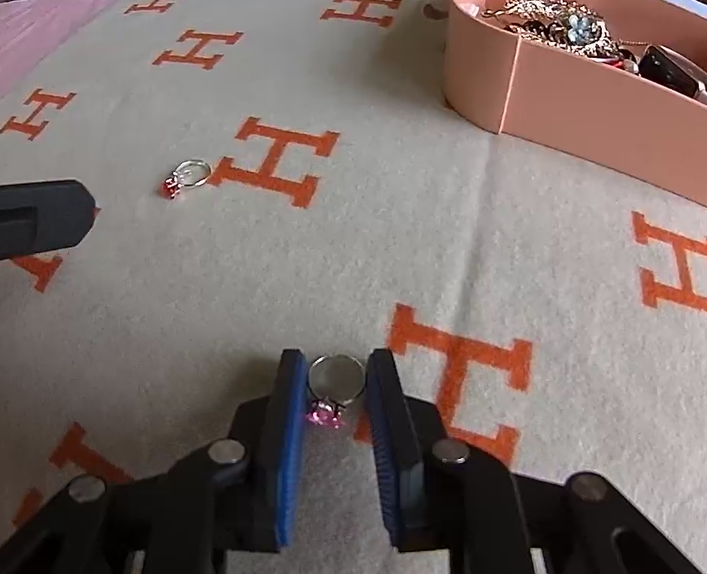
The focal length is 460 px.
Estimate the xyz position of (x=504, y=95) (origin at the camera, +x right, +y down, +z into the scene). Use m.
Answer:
(0.062, -0.077, 0.168)

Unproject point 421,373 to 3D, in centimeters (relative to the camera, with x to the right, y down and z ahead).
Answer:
(2.0, 2.5, 13.2)

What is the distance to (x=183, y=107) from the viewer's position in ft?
0.67

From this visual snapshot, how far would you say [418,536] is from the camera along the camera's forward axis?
0.07m

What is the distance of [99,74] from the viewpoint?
0.23m

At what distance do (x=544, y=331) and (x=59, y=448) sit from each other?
15.9 cm

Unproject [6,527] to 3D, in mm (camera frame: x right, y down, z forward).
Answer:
(-111, 83, 103)

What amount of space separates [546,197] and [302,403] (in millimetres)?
122

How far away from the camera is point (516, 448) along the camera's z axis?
0.12 meters

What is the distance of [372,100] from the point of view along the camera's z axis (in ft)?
0.66

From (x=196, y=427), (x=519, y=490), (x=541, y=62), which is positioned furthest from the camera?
(x=541, y=62)

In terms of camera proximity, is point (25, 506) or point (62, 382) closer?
point (25, 506)

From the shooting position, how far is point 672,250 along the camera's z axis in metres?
0.15

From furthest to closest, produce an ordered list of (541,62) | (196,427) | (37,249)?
(541,62) → (196,427) → (37,249)

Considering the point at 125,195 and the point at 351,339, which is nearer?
the point at 351,339

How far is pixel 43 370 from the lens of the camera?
13.3 centimetres

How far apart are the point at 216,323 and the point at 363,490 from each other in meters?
0.07

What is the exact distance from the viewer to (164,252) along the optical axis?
0.16m

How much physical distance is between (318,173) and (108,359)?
0.343 feet

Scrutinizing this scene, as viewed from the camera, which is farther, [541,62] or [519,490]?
[541,62]

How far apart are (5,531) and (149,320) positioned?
0.09 m

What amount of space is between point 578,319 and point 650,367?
0.101ft

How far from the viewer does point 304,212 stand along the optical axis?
0.17m
